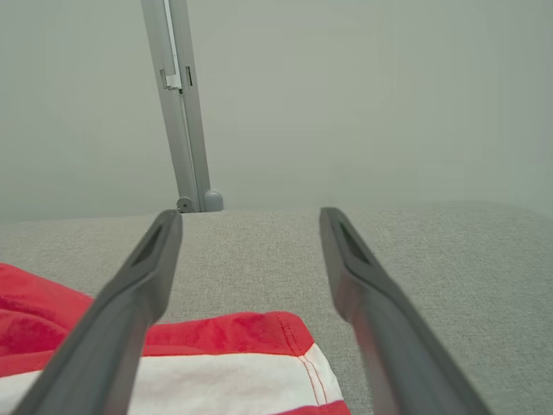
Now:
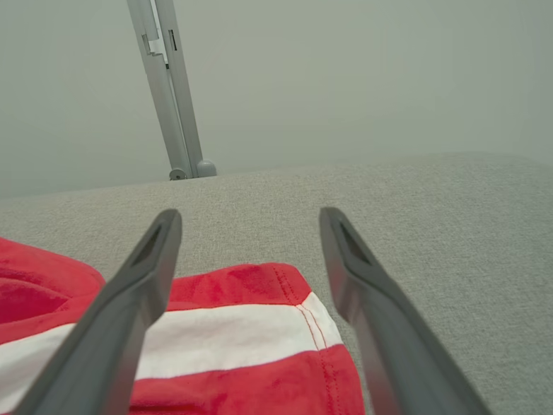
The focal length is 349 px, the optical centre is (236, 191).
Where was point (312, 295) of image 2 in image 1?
[315, 347]
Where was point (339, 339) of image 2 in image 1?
[340, 395]
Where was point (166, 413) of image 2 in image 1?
out of view
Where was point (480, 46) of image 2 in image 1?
[485, 95]
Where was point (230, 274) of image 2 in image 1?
[235, 321]
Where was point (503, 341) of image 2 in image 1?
[499, 405]
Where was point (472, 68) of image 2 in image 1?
[477, 116]
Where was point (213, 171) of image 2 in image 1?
[221, 202]
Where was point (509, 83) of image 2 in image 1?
[513, 132]
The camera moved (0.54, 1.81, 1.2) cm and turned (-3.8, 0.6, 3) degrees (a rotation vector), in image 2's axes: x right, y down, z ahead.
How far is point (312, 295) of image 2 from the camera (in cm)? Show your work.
Same point in image 1: (315, 347)
Lens distortion: small
Without the rotation = (315, 347) rotated by (3.8, -0.6, -3) degrees = (316, 316)
Disparity in y = 316 - 295 = 21 px
Pixels from centre = 316 - 191 = 125 px
Depth = (focal length * move down - pixels from centre * move ahead) / disparity = (349 * 1.81 - 125 * 1.2) / 21 = (631.69 - 150) / 21 = 481.69 / 21 = 22.9 cm
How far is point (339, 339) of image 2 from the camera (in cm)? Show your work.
Same point in image 1: (340, 395)
Lens distortion: small
Without the rotation = (340, 395) rotated by (3.8, -0.6, -3) degrees = (342, 359)
Disparity in y = 359 - 339 = 20 px
Pixels from centre = 359 - 191 = 168 px
Depth = (focal length * move down - pixels from centre * move ahead) / disparity = (349 * 1.81 - 168 * 1.2) / 20 = (631.69 - 201.6) / 20 = 430.09 / 20 = 21.5 cm
